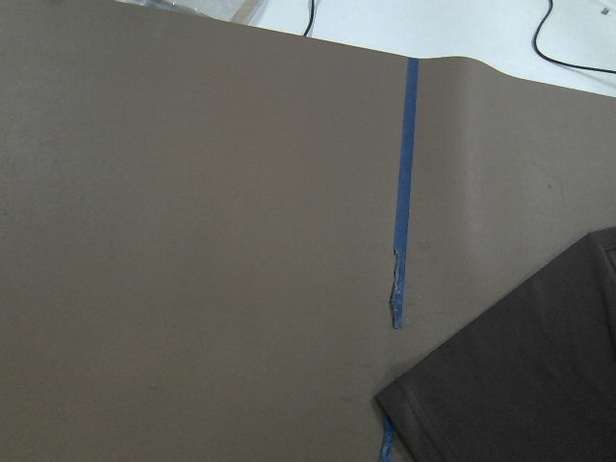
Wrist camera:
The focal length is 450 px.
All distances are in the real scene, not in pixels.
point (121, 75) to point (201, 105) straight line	7.3 centimetres.
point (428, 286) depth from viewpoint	31.8 centimetres.
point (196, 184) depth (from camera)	33.4 centimetres.
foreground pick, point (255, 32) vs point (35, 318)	Point (35, 318).
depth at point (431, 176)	35.9 centimetres.
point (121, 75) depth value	37.3 centimetres.
